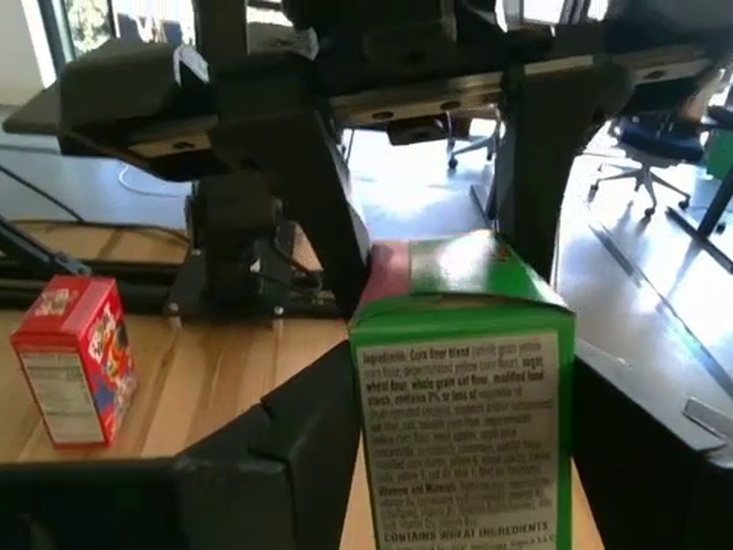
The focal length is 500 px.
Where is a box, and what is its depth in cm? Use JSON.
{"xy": [71, 333], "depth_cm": 33.8}
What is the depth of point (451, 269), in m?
0.115
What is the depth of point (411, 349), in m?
0.093
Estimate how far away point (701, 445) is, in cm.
6.2
